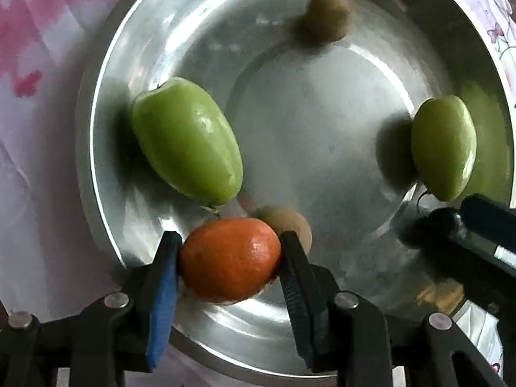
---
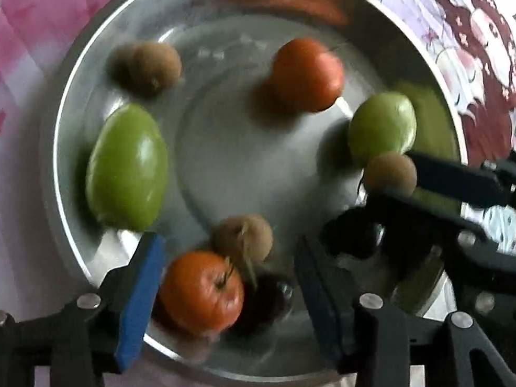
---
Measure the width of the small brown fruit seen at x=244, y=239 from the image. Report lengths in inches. The small brown fruit seen at x=244, y=239: about 1.1 inches.
